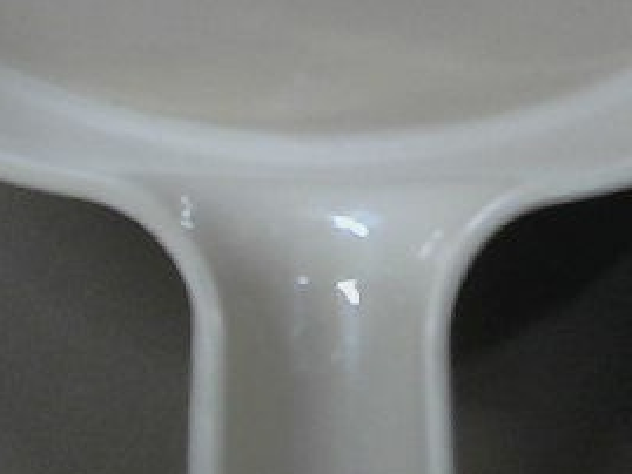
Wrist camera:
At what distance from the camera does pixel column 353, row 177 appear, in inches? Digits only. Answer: 6.6
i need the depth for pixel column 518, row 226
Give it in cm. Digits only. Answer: 19.3
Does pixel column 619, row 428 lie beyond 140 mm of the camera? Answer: Yes.
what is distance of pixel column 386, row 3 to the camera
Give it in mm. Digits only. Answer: 190
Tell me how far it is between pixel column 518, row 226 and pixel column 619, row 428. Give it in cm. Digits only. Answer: 3.9
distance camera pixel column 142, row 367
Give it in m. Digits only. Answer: 0.187
